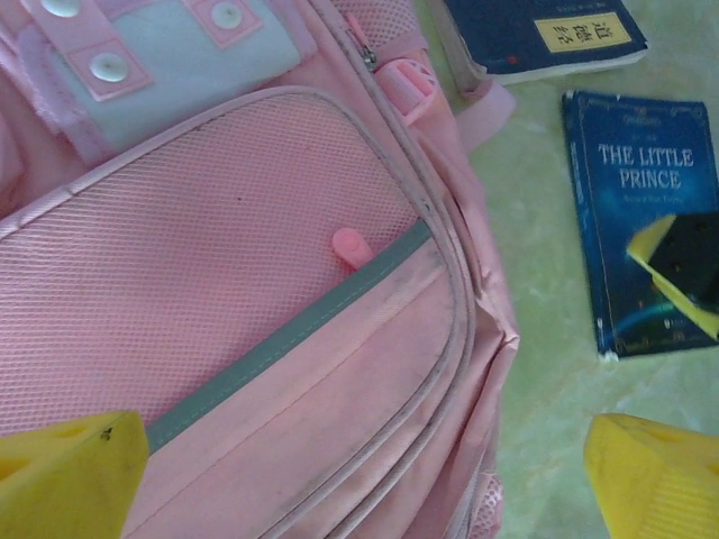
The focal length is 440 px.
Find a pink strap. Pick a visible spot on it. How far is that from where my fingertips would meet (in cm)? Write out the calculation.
Where the fingertips would meet: at (364, 407), depth ≈ 9.5 cm
Pink strap: at (485, 117), depth ≈ 32.6 cm
Ahead = object depth − fingertip depth = 32.6 − 9.5 = 23.1 cm
Right of the fingertips ≈ 9.3 cm
Down from the fingertips ≈ -14.2 cm
Straight-line distance = √(ahead² + right² + down²) = √(23.1² + 9.3² + (-14.2)²) = 28.7 cm
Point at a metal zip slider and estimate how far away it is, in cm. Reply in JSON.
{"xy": [367, 55], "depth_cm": 24.0}
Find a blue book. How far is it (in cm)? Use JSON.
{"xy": [510, 42], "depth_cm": 32.5}
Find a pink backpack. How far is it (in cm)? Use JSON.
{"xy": [248, 253], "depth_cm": 18.9}
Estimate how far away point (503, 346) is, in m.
0.224
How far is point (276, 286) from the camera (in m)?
0.188
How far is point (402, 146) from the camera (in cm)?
23.0
